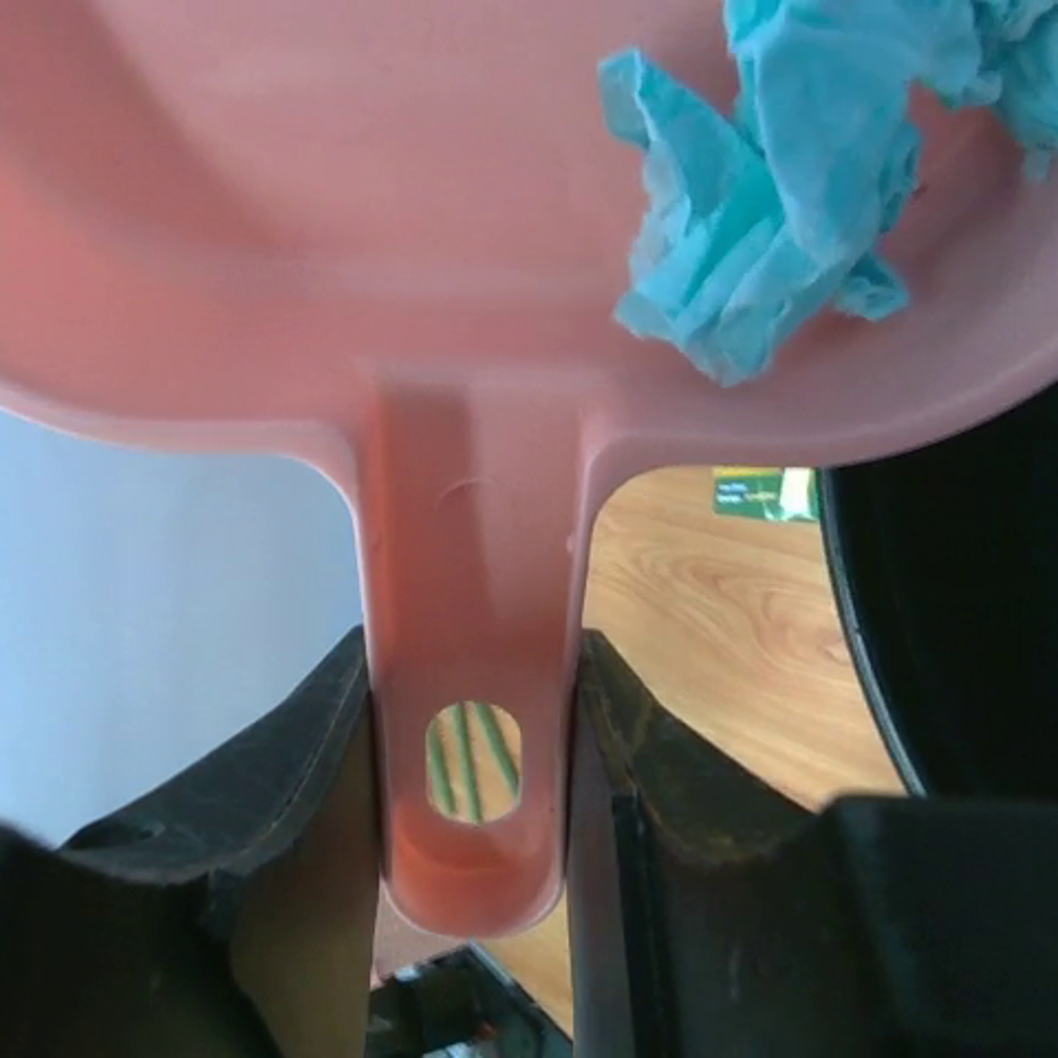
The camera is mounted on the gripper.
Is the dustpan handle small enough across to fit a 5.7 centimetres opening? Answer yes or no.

Yes.

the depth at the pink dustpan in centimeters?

Around 11.7 centimetres.

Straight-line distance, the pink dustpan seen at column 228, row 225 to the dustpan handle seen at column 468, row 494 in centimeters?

Around 4.6 centimetres.

